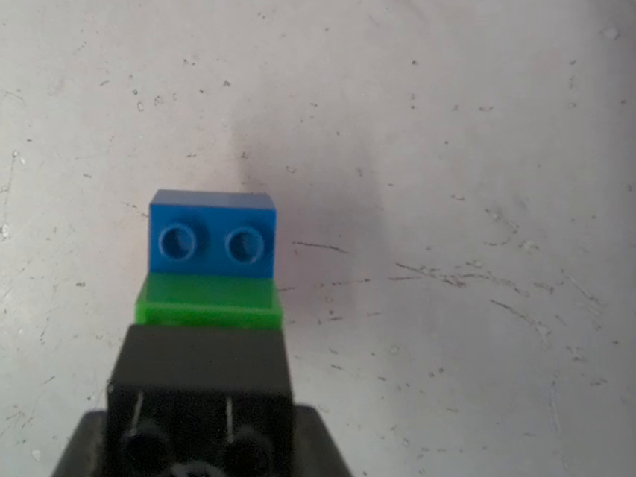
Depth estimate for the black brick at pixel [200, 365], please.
9.2 centimetres
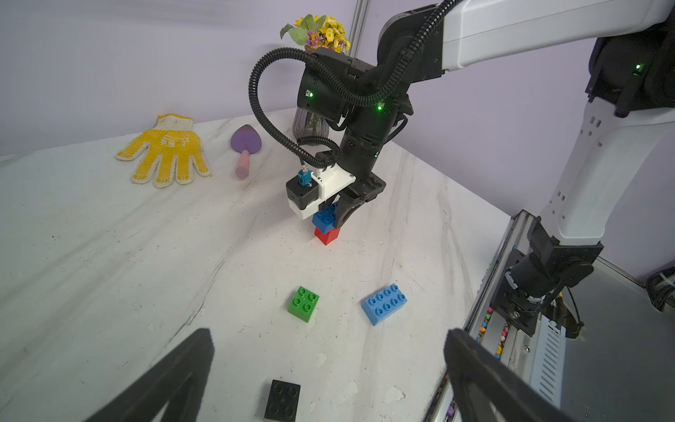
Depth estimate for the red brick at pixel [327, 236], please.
41.9 centimetres
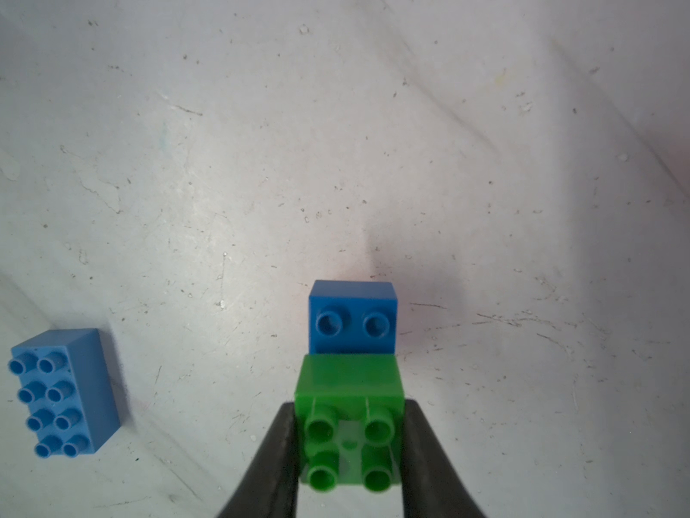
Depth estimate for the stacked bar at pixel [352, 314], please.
10.2 centimetres
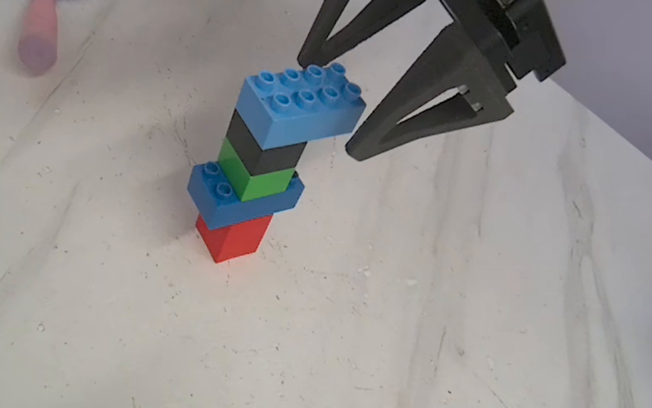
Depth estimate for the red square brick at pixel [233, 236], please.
34.5 centimetres
